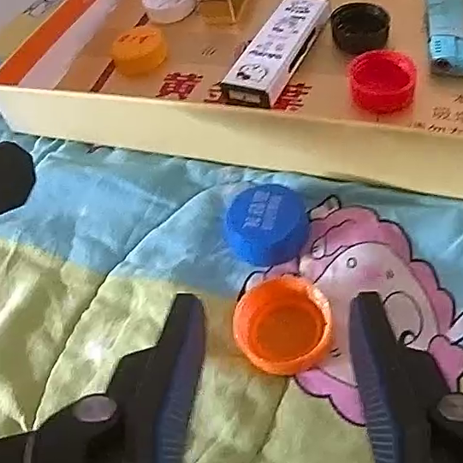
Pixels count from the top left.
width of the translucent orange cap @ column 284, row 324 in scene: 31 mm.
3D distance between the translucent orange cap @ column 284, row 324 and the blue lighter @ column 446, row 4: 186 mm.
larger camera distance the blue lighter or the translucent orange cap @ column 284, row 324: The blue lighter.
